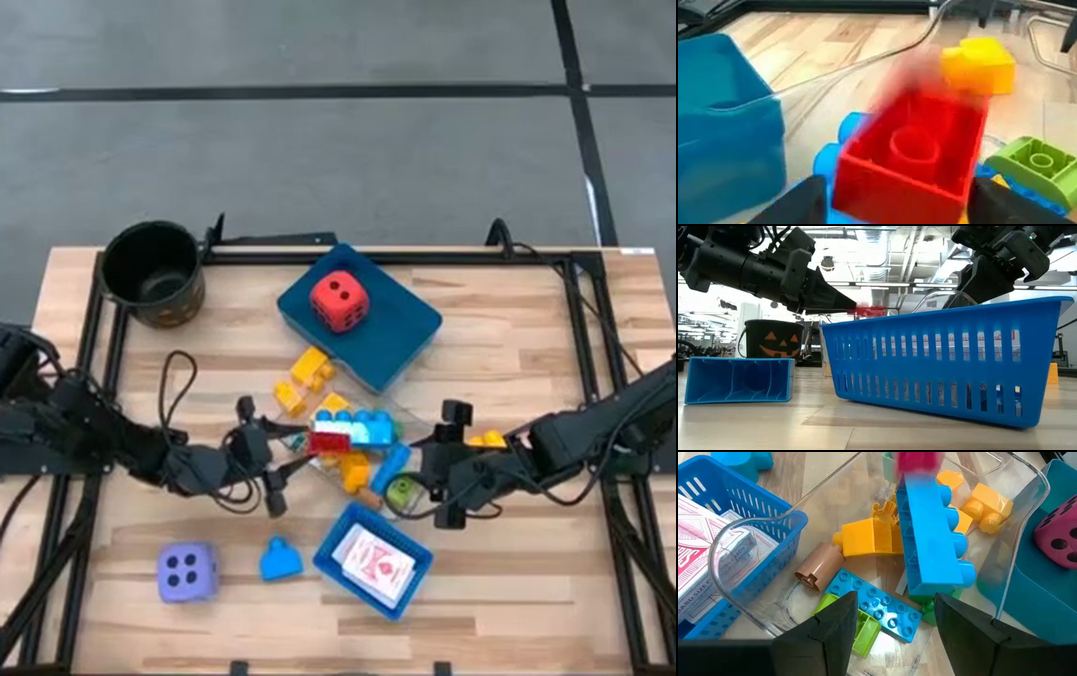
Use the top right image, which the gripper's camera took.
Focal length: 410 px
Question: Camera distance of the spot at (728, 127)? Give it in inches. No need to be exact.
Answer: 9 inches.

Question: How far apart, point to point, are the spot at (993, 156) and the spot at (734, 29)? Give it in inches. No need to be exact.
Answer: 18 inches.

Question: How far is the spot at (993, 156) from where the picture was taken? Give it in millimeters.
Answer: 267 millimeters.

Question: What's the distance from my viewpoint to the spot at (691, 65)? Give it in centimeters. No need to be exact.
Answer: 38 centimeters.

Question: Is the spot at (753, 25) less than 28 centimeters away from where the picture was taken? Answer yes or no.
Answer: No.

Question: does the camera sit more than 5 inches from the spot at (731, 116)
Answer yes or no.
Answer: Yes.

